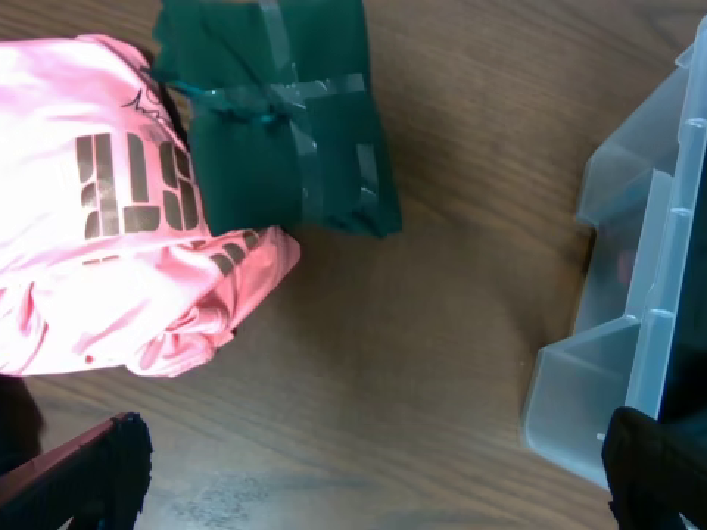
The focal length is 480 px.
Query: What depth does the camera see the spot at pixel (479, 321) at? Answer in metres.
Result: 0.328 metres
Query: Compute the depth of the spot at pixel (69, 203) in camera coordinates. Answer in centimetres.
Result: 27.1 centimetres
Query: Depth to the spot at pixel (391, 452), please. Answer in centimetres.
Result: 30.1 centimetres
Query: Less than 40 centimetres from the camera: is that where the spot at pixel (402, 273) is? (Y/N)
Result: Y
